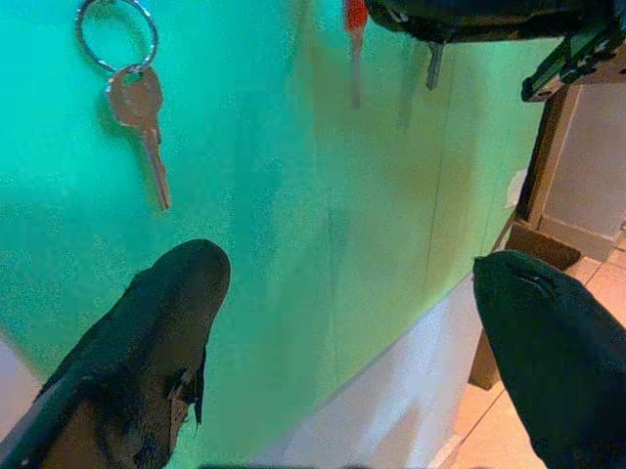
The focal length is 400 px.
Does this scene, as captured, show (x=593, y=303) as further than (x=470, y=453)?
No

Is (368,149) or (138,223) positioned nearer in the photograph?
(138,223)

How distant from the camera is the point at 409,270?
34.3cm

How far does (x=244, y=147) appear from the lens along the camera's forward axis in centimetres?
17.4

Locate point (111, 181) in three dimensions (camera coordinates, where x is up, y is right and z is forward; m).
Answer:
(0.019, -0.071, 0.139)

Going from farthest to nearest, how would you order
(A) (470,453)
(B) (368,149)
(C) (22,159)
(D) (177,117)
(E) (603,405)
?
1. (A) (470,453)
2. (B) (368,149)
3. (D) (177,117)
4. (C) (22,159)
5. (E) (603,405)

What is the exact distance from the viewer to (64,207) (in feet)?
0.433

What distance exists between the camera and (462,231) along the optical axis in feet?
1.299

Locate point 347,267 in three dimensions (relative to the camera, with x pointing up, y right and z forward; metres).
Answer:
(-0.022, 0.023, 0.270)

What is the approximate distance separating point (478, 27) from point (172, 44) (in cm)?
10.5

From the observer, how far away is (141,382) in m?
0.061

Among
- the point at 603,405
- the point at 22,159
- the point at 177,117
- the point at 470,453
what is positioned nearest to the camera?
the point at 603,405

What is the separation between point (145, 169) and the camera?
145mm

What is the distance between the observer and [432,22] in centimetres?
13.3

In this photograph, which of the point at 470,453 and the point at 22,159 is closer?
the point at 22,159

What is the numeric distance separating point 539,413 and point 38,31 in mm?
152

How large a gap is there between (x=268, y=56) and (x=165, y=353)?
0.138 m

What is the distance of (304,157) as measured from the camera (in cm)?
20.3

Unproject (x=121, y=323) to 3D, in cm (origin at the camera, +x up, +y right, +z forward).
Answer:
(-1.5, -3.2, 6.6)

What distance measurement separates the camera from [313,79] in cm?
18.8

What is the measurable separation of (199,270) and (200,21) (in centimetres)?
10.0

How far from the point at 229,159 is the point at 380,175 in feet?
0.382

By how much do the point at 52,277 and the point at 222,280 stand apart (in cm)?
8.1
